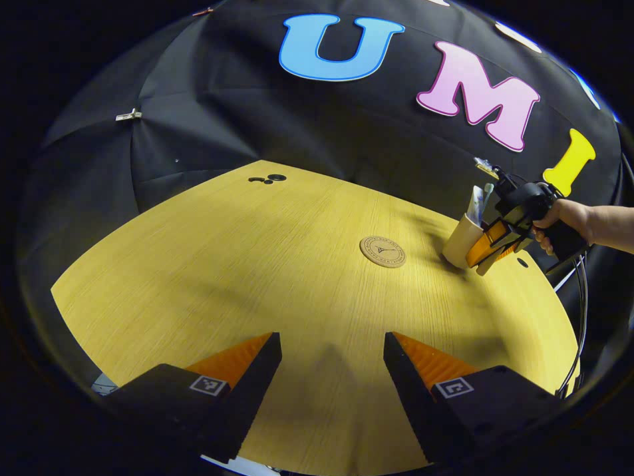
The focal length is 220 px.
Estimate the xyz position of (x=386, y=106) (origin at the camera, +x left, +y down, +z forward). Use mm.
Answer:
(-169, -388, 428)

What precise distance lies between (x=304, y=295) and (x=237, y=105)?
24.15 inches

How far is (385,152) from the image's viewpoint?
0.535m

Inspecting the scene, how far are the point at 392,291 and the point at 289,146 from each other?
538 mm

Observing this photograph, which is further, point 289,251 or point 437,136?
point 437,136

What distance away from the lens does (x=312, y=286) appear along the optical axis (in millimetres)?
270

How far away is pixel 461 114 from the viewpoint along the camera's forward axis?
0.375 metres

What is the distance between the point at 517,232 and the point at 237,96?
2.498 ft

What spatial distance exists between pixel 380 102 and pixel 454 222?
0.478m

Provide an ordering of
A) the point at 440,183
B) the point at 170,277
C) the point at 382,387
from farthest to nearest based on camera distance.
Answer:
the point at 440,183 → the point at 170,277 → the point at 382,387

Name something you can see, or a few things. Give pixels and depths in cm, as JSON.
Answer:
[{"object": "cup", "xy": [462, 241], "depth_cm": 33.7}, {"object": "desktop", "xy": [256, 265], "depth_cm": 28.2}, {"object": "coaster", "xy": [382, 251], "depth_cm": 36.9}]

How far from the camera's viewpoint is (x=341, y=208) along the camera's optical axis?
0.481 m

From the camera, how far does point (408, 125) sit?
0.454 m

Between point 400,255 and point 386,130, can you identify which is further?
point 386,130

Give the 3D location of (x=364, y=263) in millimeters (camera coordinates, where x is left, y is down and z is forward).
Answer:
(-77, 46, 334)

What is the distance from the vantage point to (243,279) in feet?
0.838

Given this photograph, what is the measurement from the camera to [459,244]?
34.6cm

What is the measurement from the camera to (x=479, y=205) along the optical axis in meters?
0.308
